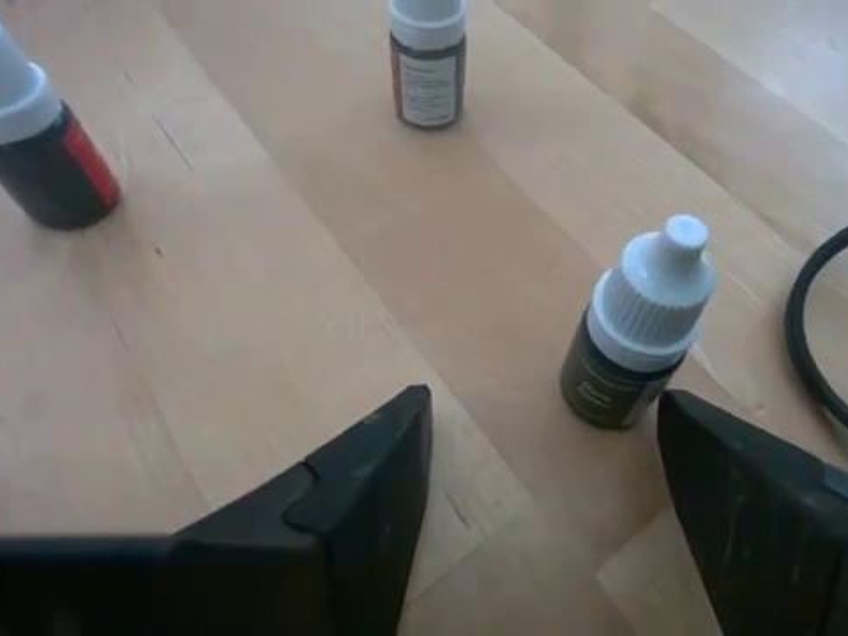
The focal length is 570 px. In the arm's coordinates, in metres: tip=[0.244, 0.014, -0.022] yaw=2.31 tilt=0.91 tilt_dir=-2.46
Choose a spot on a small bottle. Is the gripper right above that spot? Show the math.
Small bottle: pixel (640, 327)
Spot straight below the gripper: (560, 415)
Error right in the picture ≈ 0.006 m
Error up in the picture ≈ 0.000 m
Picture right, in the arm's axes = (cos(yaw), sin(yaw)) = (cos(2.31), sin(2.31)) = (-0.674, 0.739)
Picture up, in the arm's axes = (-sin(yaw), cos(yaw)) = (-0.739, -0.674)
Move = error right × picture right + error up × picture up = 0.006 × (-0.674, 0.739) + 0.000 × (-0.739, -0.674) = (-0.004, 0.004) m
New position = tip + move = (0.244, 0.014) + (-0.004, 0.004) = (0.240, 0.018) m
Length of the move = √((-0.004)² + 0.004²) = 0.006 m
Lined up (within 0.02 m)? 0.006 < 0.02, so yes
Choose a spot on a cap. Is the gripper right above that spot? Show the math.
Cap: pixel (652, 292)
Spot straight below the gripper: (560, 415)
Error right in the picture ≈ 0.006 m
Error up in the picture ≈ 0.002 m
Picture right, in the arm's axes = (cos(yaw), sin(yaw)) = (cos(2.31), sin(2.31)) = (-0.674, 0.739)
Picture up, in the arm's axes = (-sin(yaw), cos(yaw)) = (-0.739, -0.674)
Move = error right × picture right + error up × picture up = 0.006 × (-0.674, 0.739) + 0.002 × (-0.739, -0.674) = (-0.006, 0.003) m
New position = tip + move = (0.244, 0.014) + (-0.006, 0.003) = (0.238, 0.017) m
Length of the move = √((-0.006)² + 0.003²) = 0.007 m
Lined up (within 0.02 m)? 0.007 < 0.02, so yes
